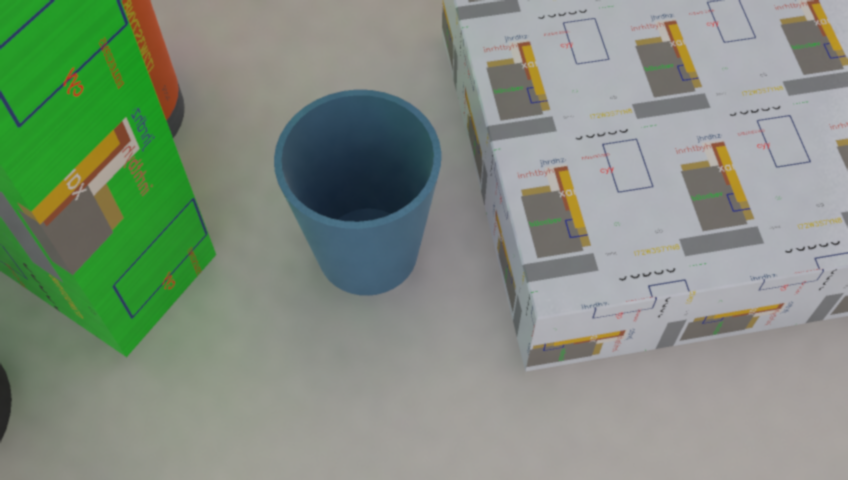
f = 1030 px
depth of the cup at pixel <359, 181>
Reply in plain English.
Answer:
457 millimetres, roughly.
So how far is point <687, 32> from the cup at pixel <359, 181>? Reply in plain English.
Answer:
Estimated: 162 millimetres.
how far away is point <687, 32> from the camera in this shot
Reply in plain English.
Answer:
Its depth is about 460 millimetres.
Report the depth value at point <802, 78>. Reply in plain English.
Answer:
Close to 447 millimetres.
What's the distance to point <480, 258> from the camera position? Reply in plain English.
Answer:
Looks like 464 millimetres.
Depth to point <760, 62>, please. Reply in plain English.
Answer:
Roughly 451 millimetres.
